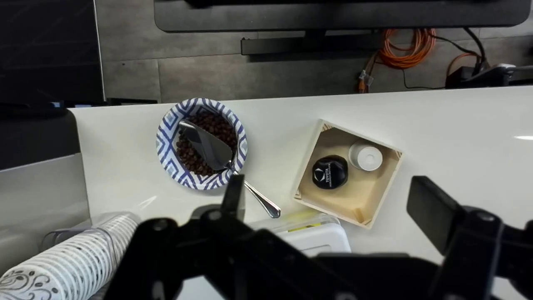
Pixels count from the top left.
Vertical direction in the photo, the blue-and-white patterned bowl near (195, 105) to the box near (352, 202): down.
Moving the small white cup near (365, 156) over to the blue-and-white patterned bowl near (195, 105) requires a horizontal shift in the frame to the left.
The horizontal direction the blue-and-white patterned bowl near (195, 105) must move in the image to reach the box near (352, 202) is right.
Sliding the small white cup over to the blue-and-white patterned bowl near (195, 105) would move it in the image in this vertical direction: up.
